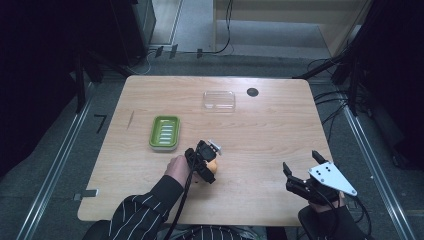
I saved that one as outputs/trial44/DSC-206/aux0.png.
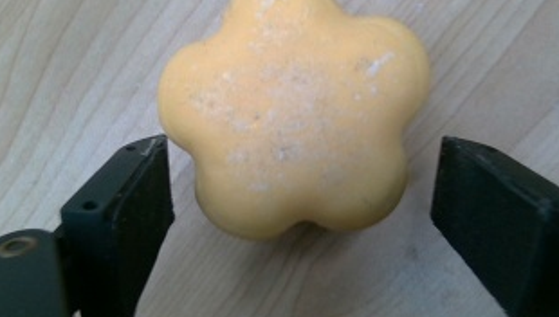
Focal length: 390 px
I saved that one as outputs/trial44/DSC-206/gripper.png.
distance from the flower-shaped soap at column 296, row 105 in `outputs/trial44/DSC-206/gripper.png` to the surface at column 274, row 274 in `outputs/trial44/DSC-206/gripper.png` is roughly 6.9 cm
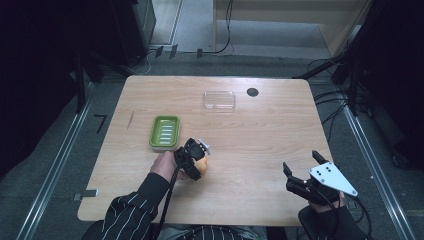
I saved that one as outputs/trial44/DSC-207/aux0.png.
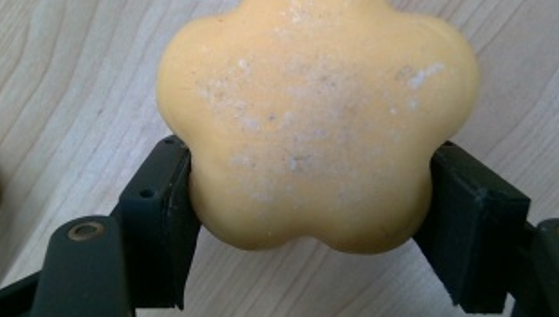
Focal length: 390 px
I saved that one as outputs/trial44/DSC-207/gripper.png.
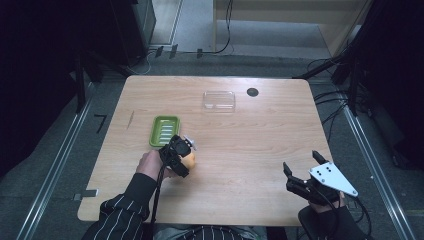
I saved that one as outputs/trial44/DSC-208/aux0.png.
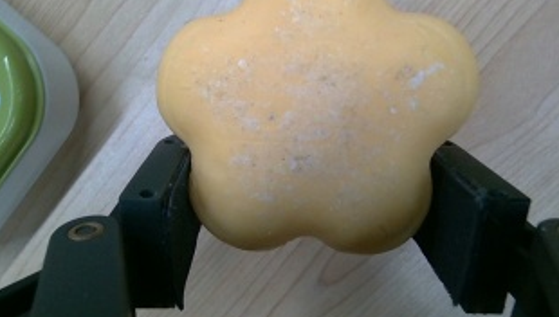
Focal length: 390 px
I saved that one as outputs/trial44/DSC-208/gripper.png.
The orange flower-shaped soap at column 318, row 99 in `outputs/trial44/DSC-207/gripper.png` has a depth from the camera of 7.2 cm.
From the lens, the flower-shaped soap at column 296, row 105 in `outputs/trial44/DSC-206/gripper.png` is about 7.1 cm away.
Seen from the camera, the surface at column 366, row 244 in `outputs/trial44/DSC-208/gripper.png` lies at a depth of 8.1 cm.
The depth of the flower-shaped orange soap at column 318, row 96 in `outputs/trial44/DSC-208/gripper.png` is 7.3 cm.
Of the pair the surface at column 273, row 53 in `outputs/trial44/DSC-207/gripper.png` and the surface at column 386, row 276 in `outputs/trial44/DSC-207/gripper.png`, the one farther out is the surface at column 386, row 276 in `outputs/trial44/DSC-207/gripper.png`.
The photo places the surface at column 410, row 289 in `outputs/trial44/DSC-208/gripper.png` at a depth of 14.1 cm.
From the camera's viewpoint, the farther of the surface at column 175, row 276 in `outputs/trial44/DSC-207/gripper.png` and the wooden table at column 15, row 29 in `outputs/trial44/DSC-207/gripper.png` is the wooden table at column 15, row 29 in `outputs/trial44/DSC-207/gripper.png`.
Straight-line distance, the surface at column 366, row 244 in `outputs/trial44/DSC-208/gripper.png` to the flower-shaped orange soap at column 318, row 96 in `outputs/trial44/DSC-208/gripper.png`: 3.2 cm.
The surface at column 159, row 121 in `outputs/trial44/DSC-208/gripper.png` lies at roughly 13.8 cm from the camera.
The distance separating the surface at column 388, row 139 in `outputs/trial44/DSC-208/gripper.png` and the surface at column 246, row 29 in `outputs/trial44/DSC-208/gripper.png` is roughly 3.4 cm.
